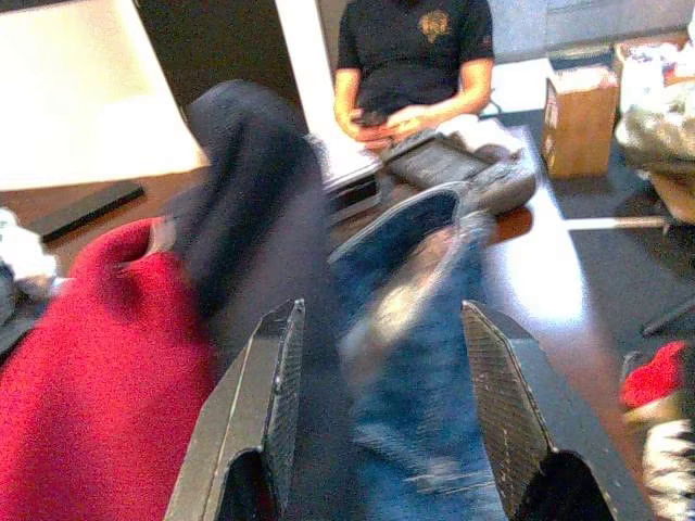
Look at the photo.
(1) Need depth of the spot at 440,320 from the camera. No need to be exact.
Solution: 9 inches
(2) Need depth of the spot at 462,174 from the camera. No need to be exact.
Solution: 18 inches
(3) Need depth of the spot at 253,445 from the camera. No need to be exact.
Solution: 3 inches
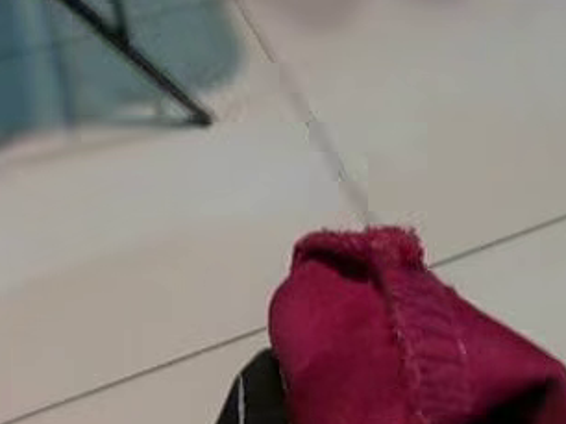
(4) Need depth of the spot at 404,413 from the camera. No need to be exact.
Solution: 3 inches
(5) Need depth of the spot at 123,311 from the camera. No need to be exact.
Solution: 35 inches
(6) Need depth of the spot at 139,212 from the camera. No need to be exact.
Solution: 38 inches
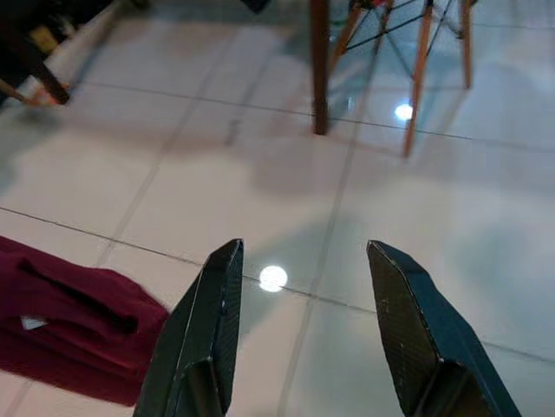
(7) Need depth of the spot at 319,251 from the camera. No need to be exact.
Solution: 34 inches
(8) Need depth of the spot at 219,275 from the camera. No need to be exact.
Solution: 3 inches
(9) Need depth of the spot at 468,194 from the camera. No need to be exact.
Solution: 35 inches
